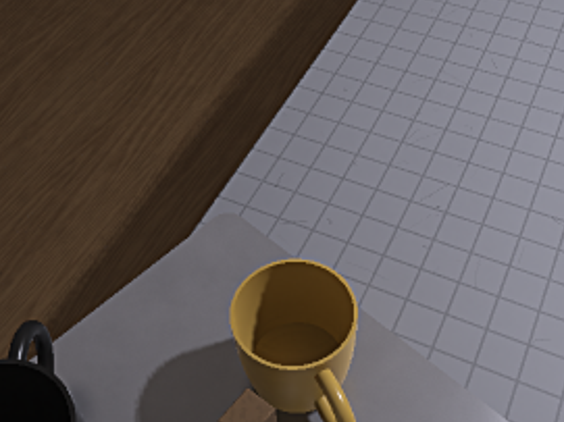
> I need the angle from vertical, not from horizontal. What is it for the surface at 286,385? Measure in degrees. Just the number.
3
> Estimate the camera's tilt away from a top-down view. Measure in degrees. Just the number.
39
